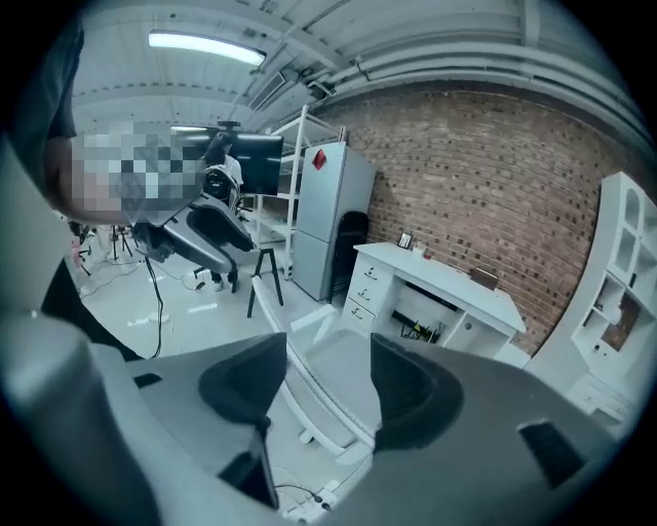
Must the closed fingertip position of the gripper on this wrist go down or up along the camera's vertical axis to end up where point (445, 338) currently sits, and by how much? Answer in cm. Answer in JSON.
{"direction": "down", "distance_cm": 46.6}

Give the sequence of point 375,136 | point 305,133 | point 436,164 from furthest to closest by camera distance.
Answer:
point 305,133 > point 375,136 > point 436,164

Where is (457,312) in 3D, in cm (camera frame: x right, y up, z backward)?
(101.6, -40.8, -96.4)

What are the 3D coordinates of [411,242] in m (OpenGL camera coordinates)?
(0.801, 0.167, -1.364)

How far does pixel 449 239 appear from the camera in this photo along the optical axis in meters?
1.110

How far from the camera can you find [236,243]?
0.710 ft

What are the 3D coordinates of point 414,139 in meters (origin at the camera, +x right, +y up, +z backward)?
(0.823, 1.144, -1.124)

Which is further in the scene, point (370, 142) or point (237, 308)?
point (370, 142)

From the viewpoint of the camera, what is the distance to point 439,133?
945 millimetres

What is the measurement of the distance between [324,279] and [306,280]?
26.0cm

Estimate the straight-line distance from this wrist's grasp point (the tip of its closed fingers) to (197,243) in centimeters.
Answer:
16.4

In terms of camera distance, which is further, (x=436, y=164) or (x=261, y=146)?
(x=261, y=146)

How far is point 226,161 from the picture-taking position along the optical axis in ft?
3.447

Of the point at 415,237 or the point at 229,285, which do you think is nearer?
the point at 415,237

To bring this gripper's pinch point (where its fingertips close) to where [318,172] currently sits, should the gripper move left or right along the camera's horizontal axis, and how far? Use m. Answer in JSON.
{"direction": "left", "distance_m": 0.065}

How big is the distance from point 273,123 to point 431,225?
12.475 feet

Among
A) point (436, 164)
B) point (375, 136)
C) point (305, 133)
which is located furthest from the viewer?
point (305, 133)

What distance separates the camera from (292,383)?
783 millimetres

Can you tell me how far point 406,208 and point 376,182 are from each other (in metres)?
0.439

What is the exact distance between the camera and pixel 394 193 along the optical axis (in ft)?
4.573

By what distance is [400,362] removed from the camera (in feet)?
0.201

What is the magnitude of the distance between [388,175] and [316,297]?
1461 millimetres

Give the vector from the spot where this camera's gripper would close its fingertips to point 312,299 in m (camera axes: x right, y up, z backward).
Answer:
(-0.147, -0.366, -1.524)

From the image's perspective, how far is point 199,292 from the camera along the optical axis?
1321 mm

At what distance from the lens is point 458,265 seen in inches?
42.51

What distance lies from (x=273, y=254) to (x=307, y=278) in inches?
22.33

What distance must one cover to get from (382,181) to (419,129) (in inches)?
24.84
